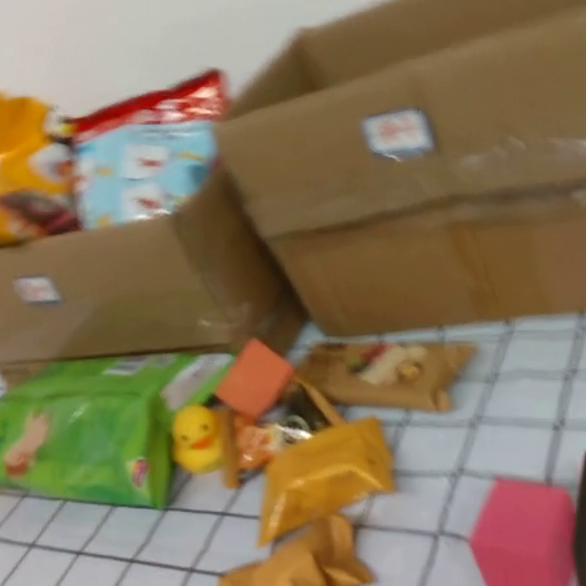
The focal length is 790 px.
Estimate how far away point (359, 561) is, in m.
0.414
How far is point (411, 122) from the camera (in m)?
0.450
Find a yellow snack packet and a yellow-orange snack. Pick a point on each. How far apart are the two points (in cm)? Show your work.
Yellow snack packet: pixel (18, 138), depth ≈ 69.3 cm
Yellow-orange snack: pixel (328, 472), depth ≈ 43.5 cm
Offset in the image plane ≈ 35.6 cm
Depth offset = 69.3 - 43.5 = 25.8 cm
Total distance = √(offset in the image plane² + depth offset²) = √(35.6² + 25.8²) = 44.0 cm
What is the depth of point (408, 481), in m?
0.449
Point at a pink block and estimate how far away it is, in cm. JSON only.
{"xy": [521, 541], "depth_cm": 34.7}
